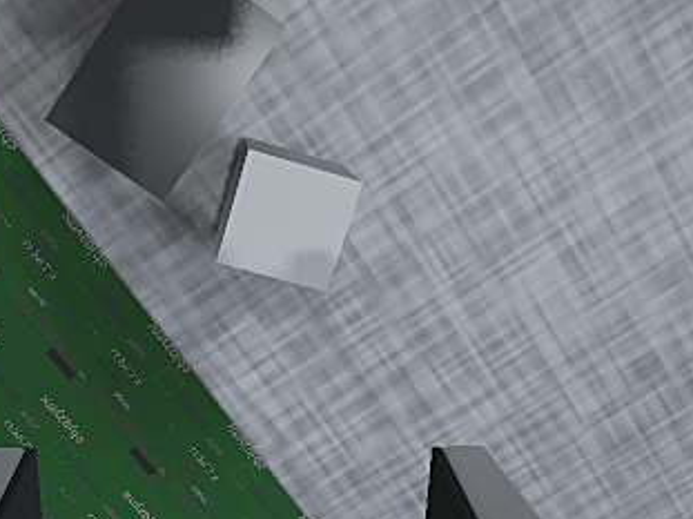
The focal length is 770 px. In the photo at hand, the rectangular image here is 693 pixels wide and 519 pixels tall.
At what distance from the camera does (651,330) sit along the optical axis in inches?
15.63

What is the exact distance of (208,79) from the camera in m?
0.274

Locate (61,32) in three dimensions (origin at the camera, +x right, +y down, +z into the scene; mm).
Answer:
(-120, -96, 315)

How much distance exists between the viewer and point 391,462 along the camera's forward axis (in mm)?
394

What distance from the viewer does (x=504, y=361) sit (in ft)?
1.276

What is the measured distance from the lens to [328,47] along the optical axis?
1.102 feet

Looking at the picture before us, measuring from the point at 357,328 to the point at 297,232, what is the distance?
83 millimetres

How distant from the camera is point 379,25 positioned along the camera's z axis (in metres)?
0.337

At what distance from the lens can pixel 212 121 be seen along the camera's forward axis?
0.911 ft

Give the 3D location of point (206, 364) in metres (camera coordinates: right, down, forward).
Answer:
(-0.068, 0.051, 0.364)

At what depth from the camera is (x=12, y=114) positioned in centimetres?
32.0

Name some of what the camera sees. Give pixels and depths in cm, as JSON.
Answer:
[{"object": "block", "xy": [286, 214], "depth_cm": 30.4}]
